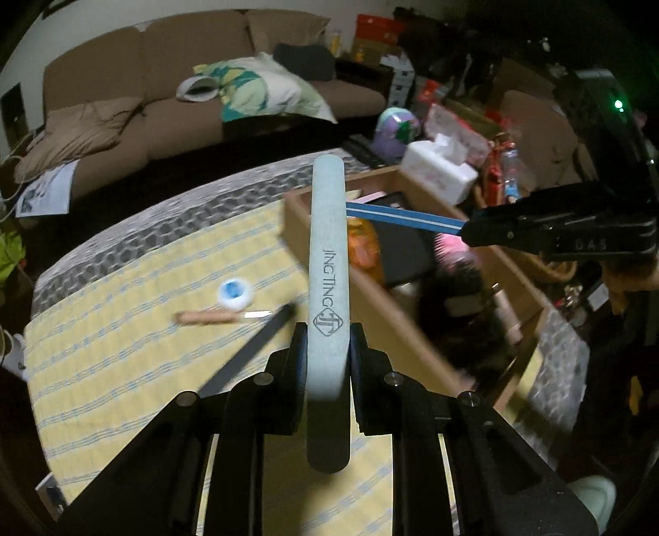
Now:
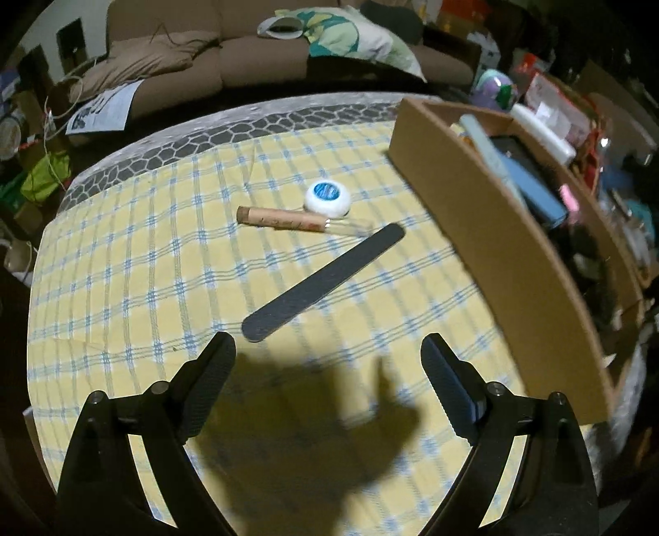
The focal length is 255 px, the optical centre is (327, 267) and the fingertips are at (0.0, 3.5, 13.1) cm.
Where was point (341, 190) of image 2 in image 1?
[245, 285]
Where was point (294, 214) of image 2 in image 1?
[213, 313]
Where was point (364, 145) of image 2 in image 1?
[264, 231]
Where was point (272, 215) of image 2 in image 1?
[198, 317]
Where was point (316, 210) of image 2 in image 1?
[228, 307]
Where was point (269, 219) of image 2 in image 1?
[197, 319]
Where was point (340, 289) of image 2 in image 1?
[251, 364]
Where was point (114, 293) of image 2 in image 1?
[103, 384]
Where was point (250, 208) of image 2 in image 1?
[182, 312]
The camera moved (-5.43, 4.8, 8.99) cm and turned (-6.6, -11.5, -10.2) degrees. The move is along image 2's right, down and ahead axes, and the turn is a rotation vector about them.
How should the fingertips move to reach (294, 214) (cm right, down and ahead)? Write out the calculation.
Same point in image 1: (213, 313)
Lens distortion: too large to triangulate
Depth by eye ≈ 21.9 cm
Right of the camera = (x - centre x) · depth / focal length = (294 - 327) · 21.9 / 255 = -2.8 cm
Down from the camera = (y - centre y) · depth / focal length = (214 - 267) · 21.9 / 255 = -4.6 cm
Offset = (right, down, depth) - fingertips = (-2.8, -4.6, 21.9) - (0.0, 3.5, 13.1) = (-2.8, -8.1, 8.8) cm
Would closing now pinch that exact spot? no
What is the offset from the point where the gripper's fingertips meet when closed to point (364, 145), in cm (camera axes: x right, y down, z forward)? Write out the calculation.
Same point in image 1: (264, 231)
Lens distortion: too large to triangulate
Depth by eye ≈ 30.7 cm
Right of the camera ≈ 4.8 cm
Down from the camera ≈ -16.0 cm
Offset = (right, down, depth) - fingertips = (4.8, -16.0, 30.7) - (0.0, 3.5, 13.1) = (4.8, -19.5, 17.6) cm
Would closing now pinch that exact spot? no
